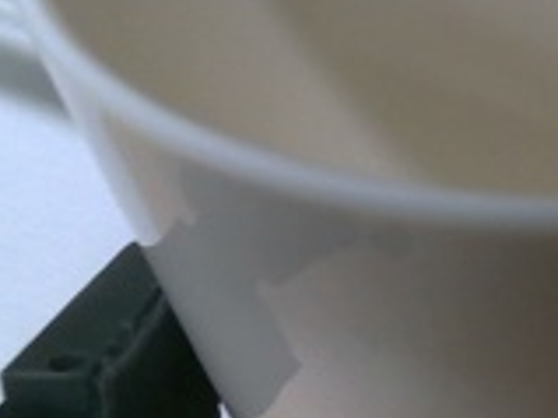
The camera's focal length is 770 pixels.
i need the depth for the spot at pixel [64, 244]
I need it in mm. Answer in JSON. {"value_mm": 180}
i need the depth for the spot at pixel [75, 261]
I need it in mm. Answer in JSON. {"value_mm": 176}
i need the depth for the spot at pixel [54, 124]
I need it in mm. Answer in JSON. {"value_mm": 209}
